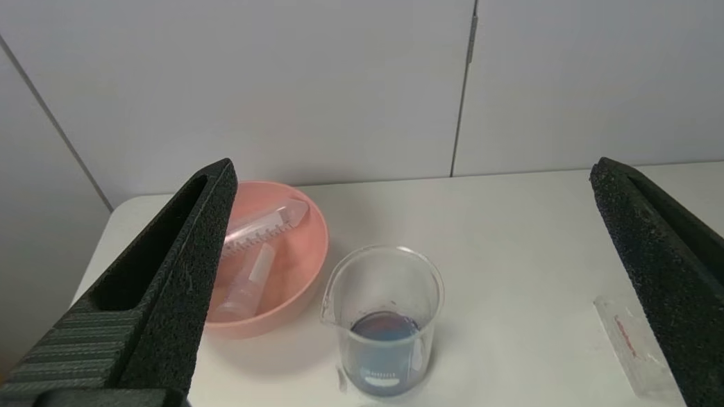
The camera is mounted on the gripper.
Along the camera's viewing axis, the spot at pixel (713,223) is 47.0 cm out.
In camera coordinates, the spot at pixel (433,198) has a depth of 51.4 cm.
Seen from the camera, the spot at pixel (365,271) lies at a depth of 35.2 cm.
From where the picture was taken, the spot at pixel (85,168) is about 48.5 cm away.
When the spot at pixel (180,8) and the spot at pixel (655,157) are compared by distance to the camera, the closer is the spot at pixel (180,8).
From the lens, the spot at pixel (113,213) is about 51.4 cm away.
